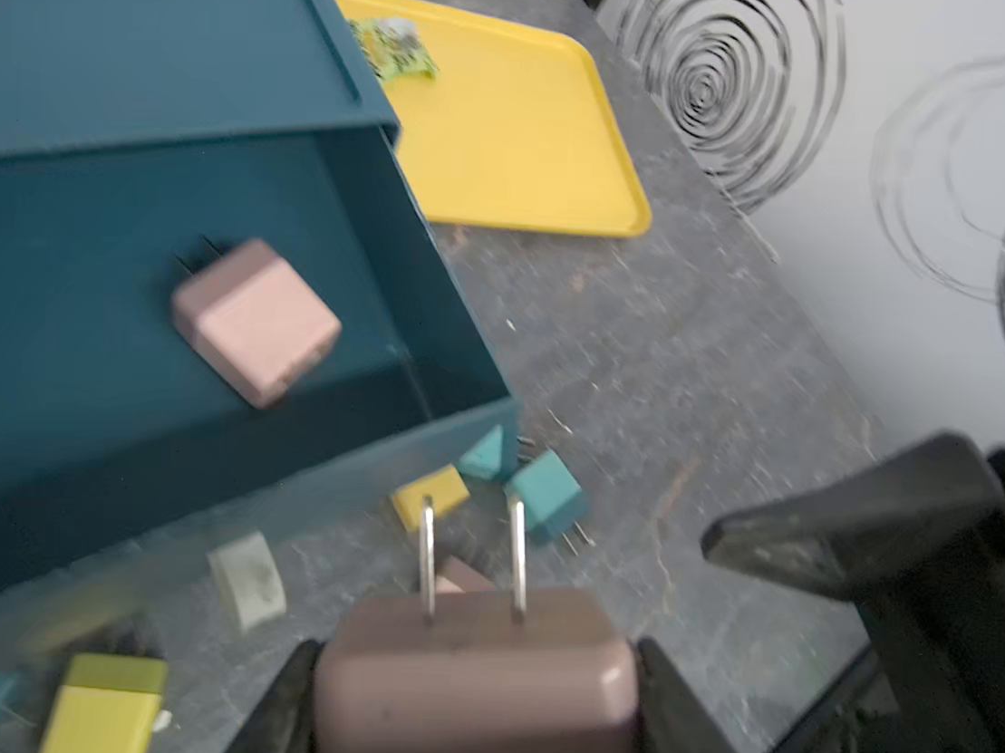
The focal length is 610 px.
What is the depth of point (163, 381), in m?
0.221
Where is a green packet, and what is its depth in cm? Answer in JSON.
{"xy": [399, 56], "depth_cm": 58.1}
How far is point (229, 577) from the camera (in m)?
0.169
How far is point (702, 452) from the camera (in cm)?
49.5
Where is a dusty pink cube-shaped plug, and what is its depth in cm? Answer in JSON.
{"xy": [247, 313], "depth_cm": 21.8}
